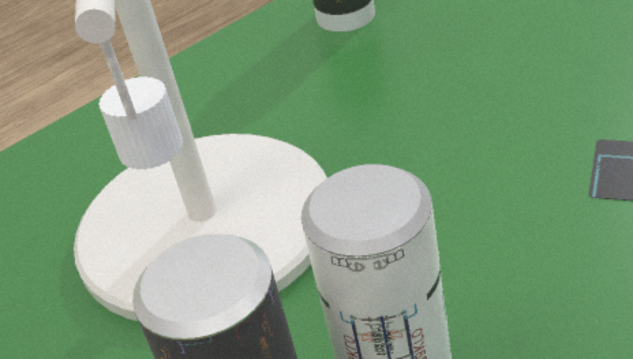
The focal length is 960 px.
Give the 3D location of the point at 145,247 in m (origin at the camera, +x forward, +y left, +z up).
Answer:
(0.565, 0.098, -0.039)

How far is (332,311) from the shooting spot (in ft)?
1.31

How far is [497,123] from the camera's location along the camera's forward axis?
0.62 m

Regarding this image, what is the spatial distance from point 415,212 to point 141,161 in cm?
11.5

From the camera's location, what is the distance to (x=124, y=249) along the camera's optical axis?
0.57m

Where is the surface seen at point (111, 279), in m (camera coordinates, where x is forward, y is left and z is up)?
(0.550, 0.114, -0.056)

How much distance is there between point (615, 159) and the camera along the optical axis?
0.57 metres

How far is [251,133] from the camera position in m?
0.66

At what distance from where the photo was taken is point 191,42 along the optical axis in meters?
2.43

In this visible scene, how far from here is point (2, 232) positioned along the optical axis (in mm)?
620

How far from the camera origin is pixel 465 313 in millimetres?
503
